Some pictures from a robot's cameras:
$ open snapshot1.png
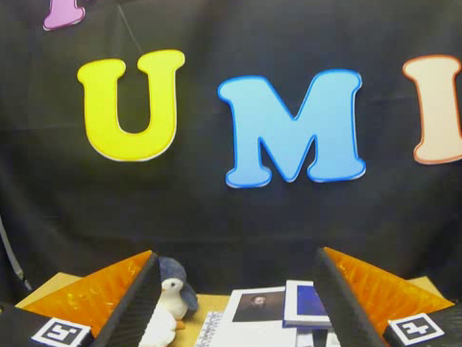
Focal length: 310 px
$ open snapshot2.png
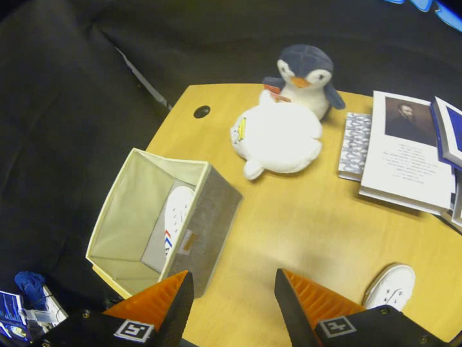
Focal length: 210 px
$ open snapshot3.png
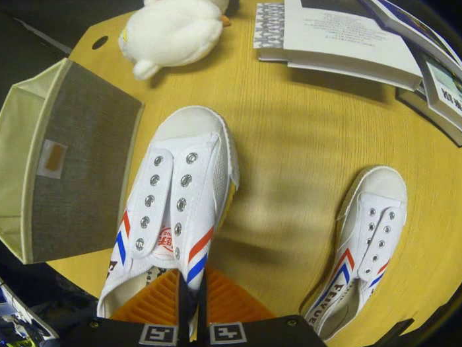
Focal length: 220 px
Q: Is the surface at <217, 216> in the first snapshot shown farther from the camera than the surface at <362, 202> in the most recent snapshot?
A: Yes
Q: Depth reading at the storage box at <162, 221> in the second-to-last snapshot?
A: 0.497 metres
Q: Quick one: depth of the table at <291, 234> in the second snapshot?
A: 0.378 metres
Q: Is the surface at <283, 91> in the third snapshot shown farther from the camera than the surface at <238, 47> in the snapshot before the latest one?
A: No
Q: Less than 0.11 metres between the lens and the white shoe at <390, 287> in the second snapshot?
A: No
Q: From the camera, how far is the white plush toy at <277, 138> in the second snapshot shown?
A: 0.369 metres
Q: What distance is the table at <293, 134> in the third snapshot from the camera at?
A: 0.273 metres
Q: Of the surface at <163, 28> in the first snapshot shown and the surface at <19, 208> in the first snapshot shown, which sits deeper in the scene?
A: The surface at <19, 208> in the first snapshot shown
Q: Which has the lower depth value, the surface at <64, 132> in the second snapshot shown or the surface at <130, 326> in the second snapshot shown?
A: The surface at <130, 326> in the second snapshot shown
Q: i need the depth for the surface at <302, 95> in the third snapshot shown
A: 0.277 metres
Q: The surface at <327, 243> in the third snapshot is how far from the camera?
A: 0.243 metres
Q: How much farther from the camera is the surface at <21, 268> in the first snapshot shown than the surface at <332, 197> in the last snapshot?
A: 0.836 metres
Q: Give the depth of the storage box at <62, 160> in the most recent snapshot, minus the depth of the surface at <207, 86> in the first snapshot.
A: -0.601 metres
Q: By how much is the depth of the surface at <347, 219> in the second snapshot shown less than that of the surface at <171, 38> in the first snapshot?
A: 0.431 metres
